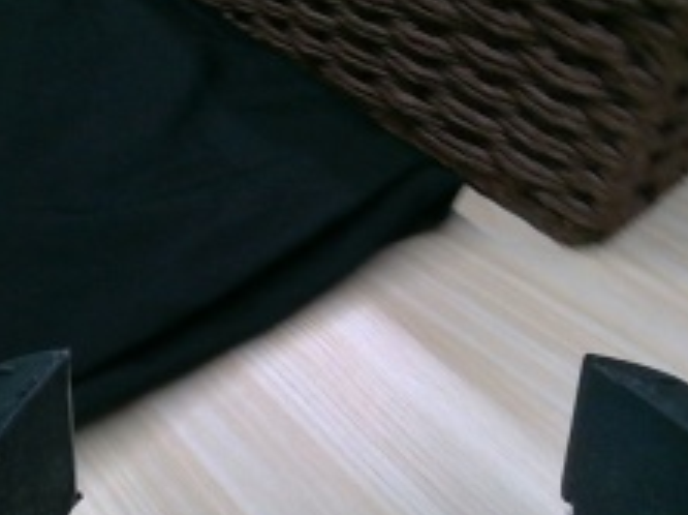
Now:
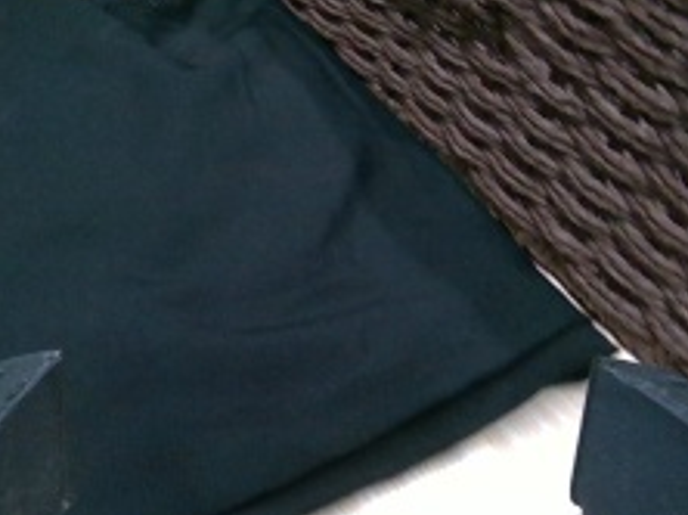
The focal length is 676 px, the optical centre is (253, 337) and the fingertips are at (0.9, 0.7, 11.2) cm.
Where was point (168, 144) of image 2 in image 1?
[13, 64]
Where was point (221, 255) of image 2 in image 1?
[70, 150]
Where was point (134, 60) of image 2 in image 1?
out of view
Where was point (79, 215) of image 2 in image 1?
out of view
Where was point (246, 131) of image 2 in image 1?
[89, 46]
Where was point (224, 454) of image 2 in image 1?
[87, 320]
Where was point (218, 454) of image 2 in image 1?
[81, 321]
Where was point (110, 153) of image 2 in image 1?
out of view
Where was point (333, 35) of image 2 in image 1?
out of view
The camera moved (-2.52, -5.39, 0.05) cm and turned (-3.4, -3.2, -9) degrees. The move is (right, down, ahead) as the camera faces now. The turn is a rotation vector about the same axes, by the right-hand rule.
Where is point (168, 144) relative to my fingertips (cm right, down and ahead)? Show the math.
Match in image 1: (13, 64)
Lens distortion: small
Without the rotation = (13, 64) rotated by (3.4, 3.2, 9) degrees = (98, -11)
Shift in y = -11 − 144 = -155 px
Pixels from centre = -11 − 337 = -348 px
Depth = (focal length × move down − pixels from centre × move ahead) / shift = (676 × (-5.39) − (-348) × 0.05) / (-155) = (-3643.64 − (-17.4)) / (-155) = -3626.24 / (-155) = 23.4 cm
Right of the camera = (x − centre x) × depth / focal length = (168 − 253) × 23.4 / 676 = -2.9 cm
Down from the camera = (y − centre y) × depth / focal length = (144 − 337) × 23.4 / 676 = -6.7 cm
From the fingertips = (right, down, depth) − fingertips = (-2.9, -6.7, 23.4) − (0.9, 0.7, 11.2) = (-3.8, -7.4, 12.2) cm
Would closing now pinch that exact spot? no
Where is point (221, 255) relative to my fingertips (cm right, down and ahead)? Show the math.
Match in image 1: (70, 150)
Lens distortion: small
Without the rotation = (70, 150) rotated by (3.4, 3.2, 9) degrees = (141, 85)
Shift in y = 85 − 255 = -170 px
Pixels from centre = 85 − 337 = -252 px
Depth = (focal length × move down − pixels from centre × move ahead) / shift = (676 × (-5.39) − (-252) × 0.05) / (-170) = (-3643.64 − (-12.6)) / (-170) = -3631.04 / (-170) = 21.4 cm
Right of the camera = (x − centre x) × depth / focal length = (221 − 253) × 21.4 / 676 = -1.0 cm
Down from the camera = (y − centre y) × depth / focal length = (255 − 337) × 21.4 / 676 = -2.6 cm
From the fingertips = (right, down, depth) − fingertips = (-1.0, -2.6, 21.4) − (0.9, 0.7, 11.2) = (-1.9, -3.3, 10.2) cm
Would closing now pinch that exact spot? no
